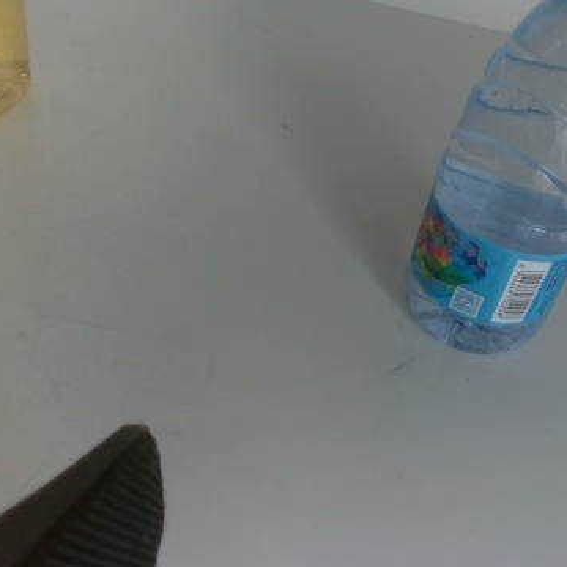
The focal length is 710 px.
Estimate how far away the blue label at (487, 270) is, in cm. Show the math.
Actual size ≈ 6.0 cm
Endpoints: (415, 244), (555, 296)
Size in the image = √((555 − 415)² + (296 − 244)²) = 149 px
Depth = focal length × actual size / size in the image = 710 × 6.0 / 149 = 28.6 cm
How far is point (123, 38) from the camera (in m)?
0.449
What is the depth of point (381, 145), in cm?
41.8
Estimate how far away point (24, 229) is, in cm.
30.7
